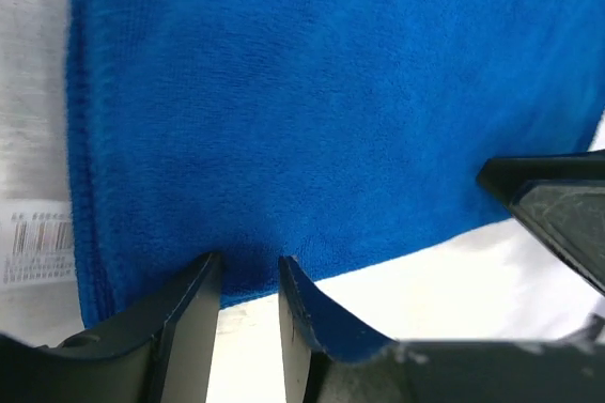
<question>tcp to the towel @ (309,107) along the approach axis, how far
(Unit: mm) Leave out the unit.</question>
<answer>40</answer>
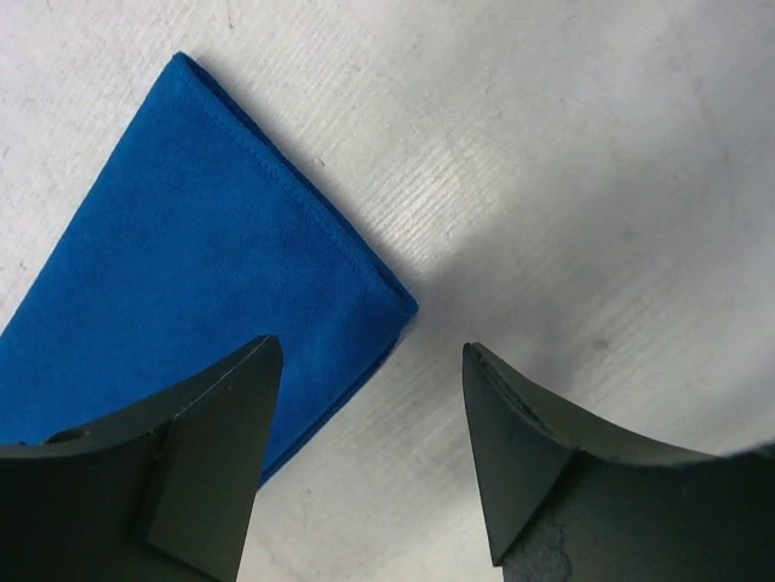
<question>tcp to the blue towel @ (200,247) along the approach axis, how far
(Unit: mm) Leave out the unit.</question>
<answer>68</answer>
